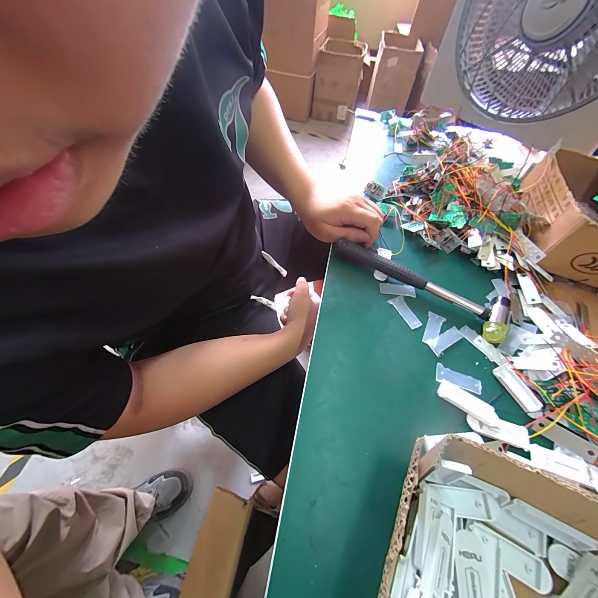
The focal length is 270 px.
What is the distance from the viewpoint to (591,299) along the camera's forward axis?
0.375 metres

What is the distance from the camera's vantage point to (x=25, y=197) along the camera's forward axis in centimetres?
6.8

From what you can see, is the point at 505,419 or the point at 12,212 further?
the point at 505,419

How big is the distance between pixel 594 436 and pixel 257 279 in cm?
47.9

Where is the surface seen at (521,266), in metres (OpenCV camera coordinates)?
(0.314, -0.046, 0.379)

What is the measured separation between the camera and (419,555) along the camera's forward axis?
18.4 centimetres

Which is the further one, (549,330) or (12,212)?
(549,330)

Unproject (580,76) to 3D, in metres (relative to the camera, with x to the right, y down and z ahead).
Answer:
(0.499, -0.396, 0.475)

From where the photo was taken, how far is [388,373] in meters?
0.301

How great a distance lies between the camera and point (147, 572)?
0.708 meters

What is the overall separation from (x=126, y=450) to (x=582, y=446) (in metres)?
1.063

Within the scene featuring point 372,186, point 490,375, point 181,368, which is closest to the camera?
point 490,375

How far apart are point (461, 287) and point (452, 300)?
4.3 cm

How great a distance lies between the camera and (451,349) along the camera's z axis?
323 mm

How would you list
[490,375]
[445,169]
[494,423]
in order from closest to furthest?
[494,423]
[490,375]
[445,169]

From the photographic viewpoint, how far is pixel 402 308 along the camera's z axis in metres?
0.352

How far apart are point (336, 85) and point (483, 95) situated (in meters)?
2.153

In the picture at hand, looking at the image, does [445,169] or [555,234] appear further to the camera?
[445,169]

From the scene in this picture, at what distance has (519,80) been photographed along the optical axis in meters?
0.534

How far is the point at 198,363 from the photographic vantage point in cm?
36.1

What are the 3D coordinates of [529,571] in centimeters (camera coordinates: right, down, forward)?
(16.8, 19.9, 19.5)

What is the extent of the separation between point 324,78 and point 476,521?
283.0 centimetres

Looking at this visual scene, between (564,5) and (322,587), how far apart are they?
83.0 cm
